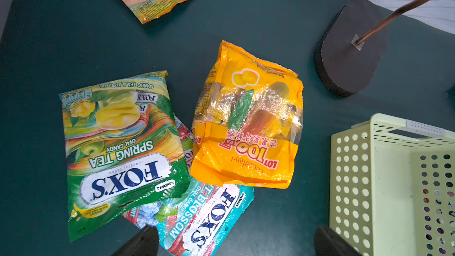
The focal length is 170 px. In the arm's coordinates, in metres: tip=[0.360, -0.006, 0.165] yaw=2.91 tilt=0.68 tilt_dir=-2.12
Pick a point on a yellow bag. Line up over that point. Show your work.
Yellow bag: pixel (248, 118)
Going straight down, the gripper lands at: (212, 200)
Error right in the picture ≈ 0.043 m
Error up in the picture ≈ 0.100 m
Picture right, in the arm's axes = (cos(yaw), sin(yaw)) = (cos(2.91), sin(2.91)) = (-0.973, 0.230)
Picture up, in the arm's axes = (-sin(yaw), cos(yaw)) = (-0.230, -0.973)
Move = error right × picture right + error up × picture up = 0.043 × (-0.973, 0.230) + 0.100 × (-0.230, -0.973) = (-0.065, -0.087) m
Target = tip + move = (0.360, -0.006) + (-0.065, -0.087) = (0.295, -0.093) m
Distance to move = √((-0.065)² + (-0.087)²) = 0.109 m
Lined up already (within 0.02 m)? 0.109 ≥ 0.02, so no
